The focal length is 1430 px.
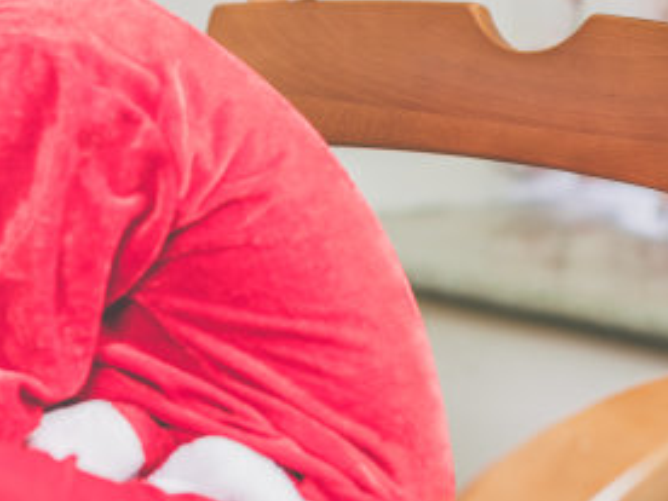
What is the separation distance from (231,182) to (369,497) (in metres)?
0.16

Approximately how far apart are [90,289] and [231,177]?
0.09m

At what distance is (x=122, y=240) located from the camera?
650mm

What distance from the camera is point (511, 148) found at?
33.6 inches

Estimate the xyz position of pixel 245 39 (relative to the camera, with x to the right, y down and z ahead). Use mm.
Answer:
(-59, -140, 950)

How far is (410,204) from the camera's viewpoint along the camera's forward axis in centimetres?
160

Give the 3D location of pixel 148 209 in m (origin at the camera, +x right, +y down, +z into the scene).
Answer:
(-0.08, -0.02, 0.64)

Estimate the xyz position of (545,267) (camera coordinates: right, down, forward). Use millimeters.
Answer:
(201, 16, 1388)

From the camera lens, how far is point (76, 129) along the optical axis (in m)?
0.61

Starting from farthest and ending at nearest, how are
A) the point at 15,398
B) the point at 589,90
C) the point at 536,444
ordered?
1. the point at 589,90
2. the point at 15,398
3. the point at 536,444

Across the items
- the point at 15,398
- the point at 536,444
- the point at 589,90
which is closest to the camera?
the point at 536,444

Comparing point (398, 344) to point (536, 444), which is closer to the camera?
point (536, 444)

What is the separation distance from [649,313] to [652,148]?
494 millimetres

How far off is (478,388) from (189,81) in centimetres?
79

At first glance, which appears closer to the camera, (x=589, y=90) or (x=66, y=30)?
(x=66, y=30)

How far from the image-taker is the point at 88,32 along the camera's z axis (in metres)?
0.64

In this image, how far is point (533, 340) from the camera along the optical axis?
136cm

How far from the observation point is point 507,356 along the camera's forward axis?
4.52 feet

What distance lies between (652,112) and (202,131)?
0.27 metres

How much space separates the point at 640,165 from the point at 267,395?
0.27m

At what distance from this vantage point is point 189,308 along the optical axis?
680mm

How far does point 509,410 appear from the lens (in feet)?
4.52

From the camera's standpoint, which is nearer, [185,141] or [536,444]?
[536,444]
